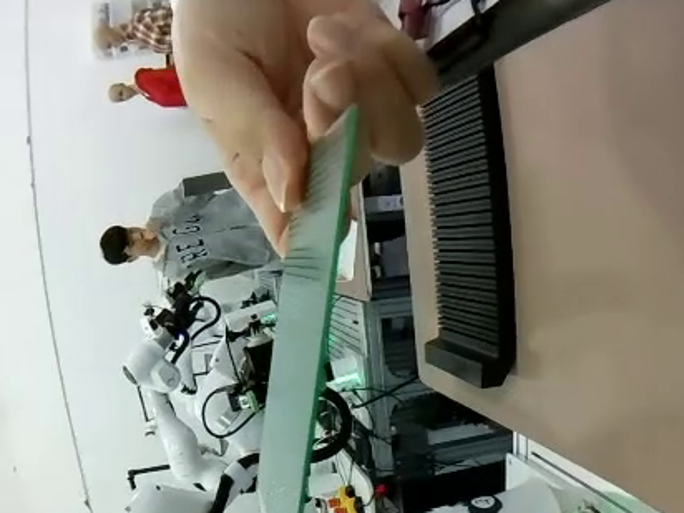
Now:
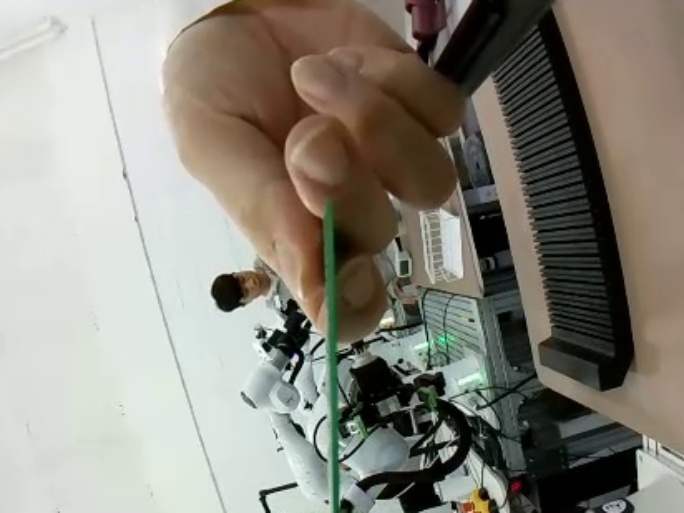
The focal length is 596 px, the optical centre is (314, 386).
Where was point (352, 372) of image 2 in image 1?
[246, 351]
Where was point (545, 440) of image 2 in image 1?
[413, 445]
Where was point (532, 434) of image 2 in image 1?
[400, 439]
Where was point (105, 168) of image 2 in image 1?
[10, 130]
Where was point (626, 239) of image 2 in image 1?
[523, 253]
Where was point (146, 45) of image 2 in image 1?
[73, 12]
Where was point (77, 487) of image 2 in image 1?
out of view
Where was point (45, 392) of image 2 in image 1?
out of view
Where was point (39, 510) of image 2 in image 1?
out of view
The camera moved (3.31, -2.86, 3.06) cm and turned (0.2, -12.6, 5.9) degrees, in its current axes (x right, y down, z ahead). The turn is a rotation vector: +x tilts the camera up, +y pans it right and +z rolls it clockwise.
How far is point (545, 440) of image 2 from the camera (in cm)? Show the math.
In image 1: (413, 445)
Lens distortion: too large to triangulate
Depth by eye ≈ 196.8 cm
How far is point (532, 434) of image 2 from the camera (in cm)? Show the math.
In image 1: (400, 439)
Lens distortion: too large to triangulate
Depth by eye ≈ 203.1 cm
